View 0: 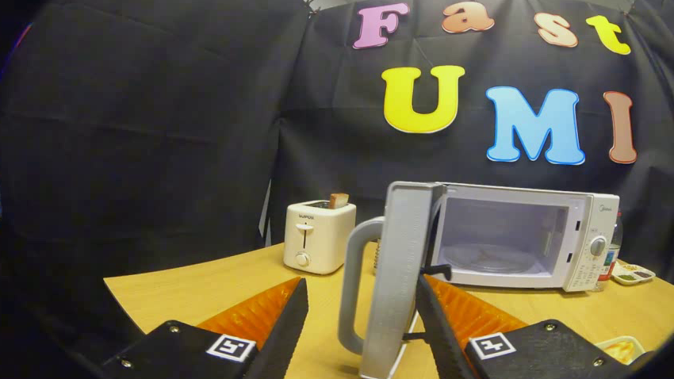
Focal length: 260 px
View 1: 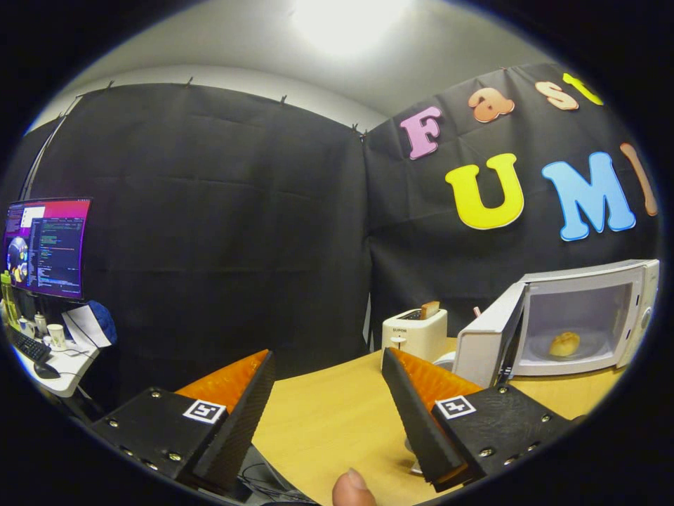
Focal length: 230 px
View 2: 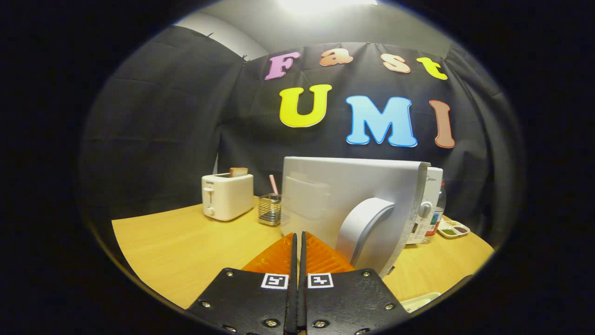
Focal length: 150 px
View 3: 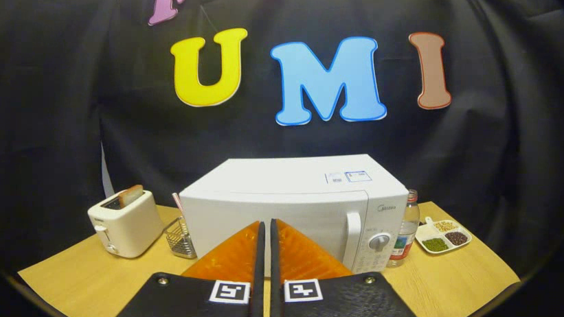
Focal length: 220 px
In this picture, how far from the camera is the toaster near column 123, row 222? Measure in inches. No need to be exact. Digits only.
16
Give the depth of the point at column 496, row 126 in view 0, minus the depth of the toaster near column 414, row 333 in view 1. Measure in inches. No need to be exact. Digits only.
10
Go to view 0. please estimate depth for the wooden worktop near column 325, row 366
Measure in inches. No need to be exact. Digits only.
9
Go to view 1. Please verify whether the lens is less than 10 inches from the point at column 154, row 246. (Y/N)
N
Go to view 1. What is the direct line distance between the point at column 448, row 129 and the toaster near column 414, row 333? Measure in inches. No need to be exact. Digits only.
38
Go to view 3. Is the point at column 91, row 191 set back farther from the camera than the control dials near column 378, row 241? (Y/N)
Y
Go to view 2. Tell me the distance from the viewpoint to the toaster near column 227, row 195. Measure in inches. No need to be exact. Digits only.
17
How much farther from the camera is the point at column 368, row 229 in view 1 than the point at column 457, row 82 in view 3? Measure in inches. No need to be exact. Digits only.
22
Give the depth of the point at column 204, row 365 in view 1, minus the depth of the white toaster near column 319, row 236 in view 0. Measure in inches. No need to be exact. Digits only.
3
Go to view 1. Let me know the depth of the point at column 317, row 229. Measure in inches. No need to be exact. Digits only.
37
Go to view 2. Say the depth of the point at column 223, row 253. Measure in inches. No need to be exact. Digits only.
10
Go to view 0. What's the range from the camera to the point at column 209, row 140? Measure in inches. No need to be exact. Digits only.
32
